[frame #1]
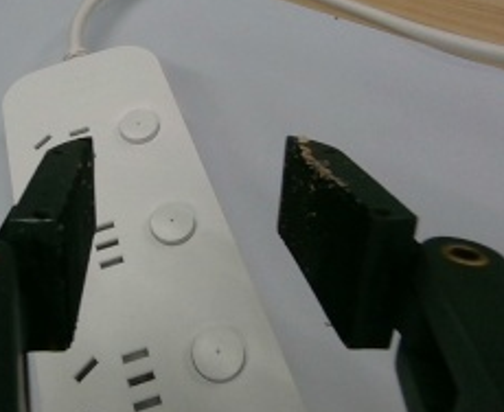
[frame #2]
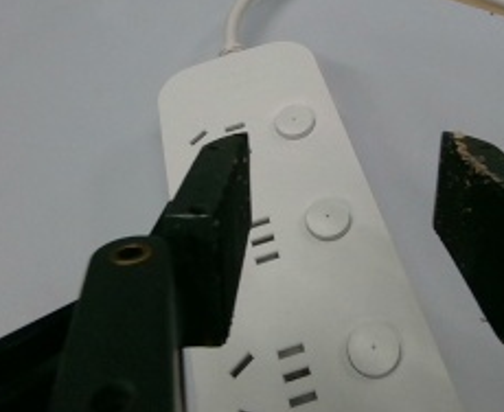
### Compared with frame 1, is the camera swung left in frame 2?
Yes

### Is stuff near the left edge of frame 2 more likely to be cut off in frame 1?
Yes

